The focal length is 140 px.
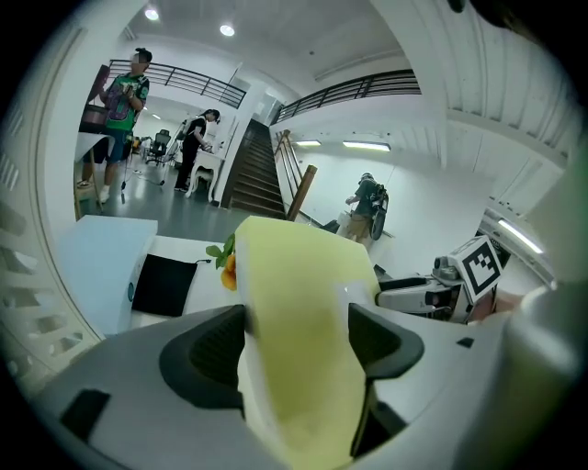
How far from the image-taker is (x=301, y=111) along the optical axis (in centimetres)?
333.4

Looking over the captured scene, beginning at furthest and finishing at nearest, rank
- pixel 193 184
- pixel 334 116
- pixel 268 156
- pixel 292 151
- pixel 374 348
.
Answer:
1. pixel 268 156
2. pixel 292 151
3. pixel 334 116
4. pixel 193 184
5. pixel 374 348

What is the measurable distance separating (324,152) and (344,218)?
2.740 m

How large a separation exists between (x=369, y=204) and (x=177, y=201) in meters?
2.771

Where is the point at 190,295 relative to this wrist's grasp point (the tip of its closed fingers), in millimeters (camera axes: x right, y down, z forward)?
(-218, 64, 115)

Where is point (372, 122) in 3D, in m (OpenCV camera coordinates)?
(1.406, -2.109, 1.937)

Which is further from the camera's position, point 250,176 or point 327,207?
point 327,207

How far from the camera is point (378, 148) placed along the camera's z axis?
2.229 metres

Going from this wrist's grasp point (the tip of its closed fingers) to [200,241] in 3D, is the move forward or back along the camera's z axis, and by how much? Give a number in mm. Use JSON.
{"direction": "forward", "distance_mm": 276}

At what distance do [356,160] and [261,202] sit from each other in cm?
260.3

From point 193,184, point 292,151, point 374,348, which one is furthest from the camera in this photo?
point 292,151

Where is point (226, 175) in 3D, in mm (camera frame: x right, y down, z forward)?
(-1067, -928, 1888)

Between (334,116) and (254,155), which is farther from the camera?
(254,155)

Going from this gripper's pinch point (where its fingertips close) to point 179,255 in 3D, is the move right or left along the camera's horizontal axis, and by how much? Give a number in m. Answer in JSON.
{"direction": "left", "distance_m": 0.310}

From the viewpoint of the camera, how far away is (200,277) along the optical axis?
0.900ft

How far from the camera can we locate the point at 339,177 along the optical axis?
3472mm

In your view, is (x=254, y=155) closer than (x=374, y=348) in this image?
No

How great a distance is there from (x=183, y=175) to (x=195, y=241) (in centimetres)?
254.2

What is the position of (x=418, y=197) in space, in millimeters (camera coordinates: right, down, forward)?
(2277, -721, 2042)

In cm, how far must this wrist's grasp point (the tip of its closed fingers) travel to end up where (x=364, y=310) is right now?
4.8

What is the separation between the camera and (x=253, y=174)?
9.575ft

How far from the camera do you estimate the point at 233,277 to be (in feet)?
0.612

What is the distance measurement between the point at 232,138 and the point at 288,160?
6.443 ft

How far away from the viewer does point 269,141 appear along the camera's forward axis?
4.228 metres

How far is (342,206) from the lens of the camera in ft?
10.917

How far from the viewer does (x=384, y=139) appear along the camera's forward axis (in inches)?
90.25

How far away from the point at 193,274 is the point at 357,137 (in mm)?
3830
